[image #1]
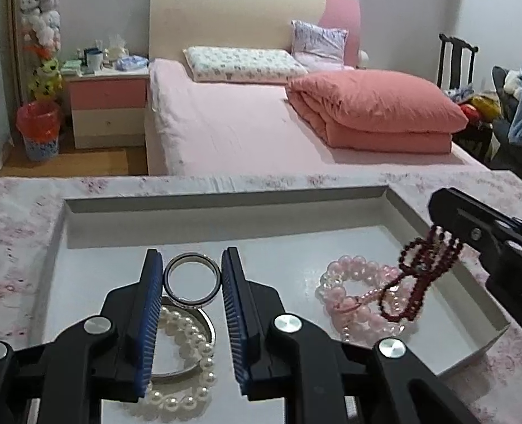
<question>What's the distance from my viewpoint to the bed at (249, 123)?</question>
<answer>133 cm</answer>
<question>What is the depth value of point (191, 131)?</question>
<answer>120 cm</answer>
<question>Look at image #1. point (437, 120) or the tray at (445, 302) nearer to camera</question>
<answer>the tray at (445, 302)</answer>
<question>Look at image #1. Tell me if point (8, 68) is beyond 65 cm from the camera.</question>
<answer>yes</answer>
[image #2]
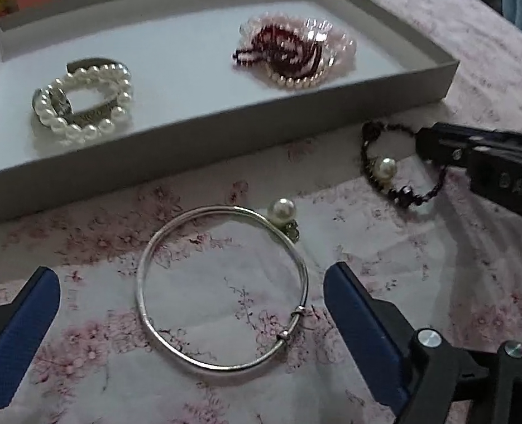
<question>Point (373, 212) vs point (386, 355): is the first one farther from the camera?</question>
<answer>yes</answer>
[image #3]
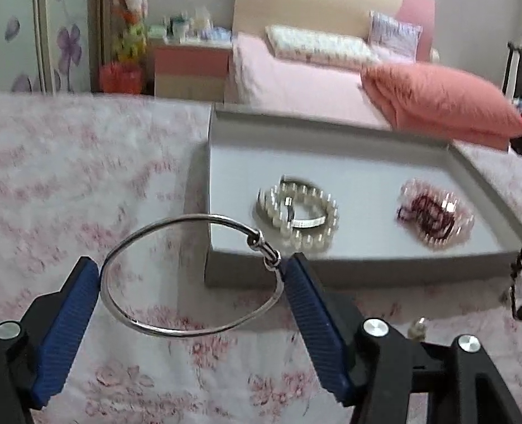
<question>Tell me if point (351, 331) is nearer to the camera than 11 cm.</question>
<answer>yes</answer>
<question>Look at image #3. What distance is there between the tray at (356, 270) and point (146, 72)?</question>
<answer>207 cm</answer>
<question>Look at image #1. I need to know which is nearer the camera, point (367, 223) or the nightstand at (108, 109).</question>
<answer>point (367, 223)</answer>
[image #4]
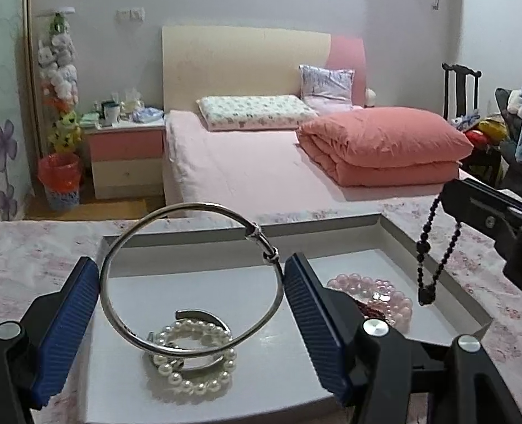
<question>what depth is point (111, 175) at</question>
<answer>191 cm</answer>
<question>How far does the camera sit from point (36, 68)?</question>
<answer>167 cm</answer>
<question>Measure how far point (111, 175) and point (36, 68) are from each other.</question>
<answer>86 cm</answer>
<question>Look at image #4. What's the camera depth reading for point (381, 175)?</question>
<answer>132 cm</answer>
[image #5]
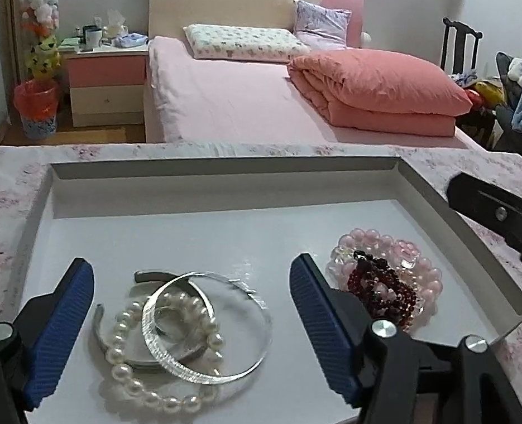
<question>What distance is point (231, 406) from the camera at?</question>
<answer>16 cm</answer>
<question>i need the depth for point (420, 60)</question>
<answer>133 cm</answer>
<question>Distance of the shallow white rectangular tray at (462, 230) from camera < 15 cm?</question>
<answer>no</answer>
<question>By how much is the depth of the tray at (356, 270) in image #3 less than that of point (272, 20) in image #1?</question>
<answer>177 cm</answer>
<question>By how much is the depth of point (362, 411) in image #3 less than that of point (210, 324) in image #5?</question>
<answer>12 cm</answer>
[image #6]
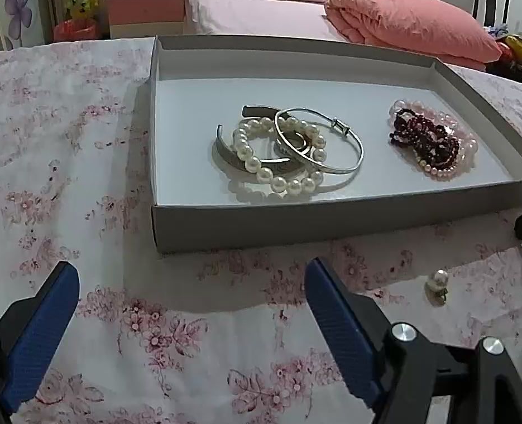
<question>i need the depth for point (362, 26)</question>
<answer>121 cm</answer>
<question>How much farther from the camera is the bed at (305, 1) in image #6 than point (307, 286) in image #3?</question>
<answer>150 cm</answer>
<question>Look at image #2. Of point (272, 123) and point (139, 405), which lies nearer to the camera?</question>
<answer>point (139, 405)</answer>
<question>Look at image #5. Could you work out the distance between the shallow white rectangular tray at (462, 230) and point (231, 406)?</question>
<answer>23 cm</answer>
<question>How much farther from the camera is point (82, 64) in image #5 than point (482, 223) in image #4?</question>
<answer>140 cm</answer>
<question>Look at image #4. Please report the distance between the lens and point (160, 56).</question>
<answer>198 cm</answer>
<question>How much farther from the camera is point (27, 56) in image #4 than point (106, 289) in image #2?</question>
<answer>149 cm</answer>
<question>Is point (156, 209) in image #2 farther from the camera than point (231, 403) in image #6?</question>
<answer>yes</answer>
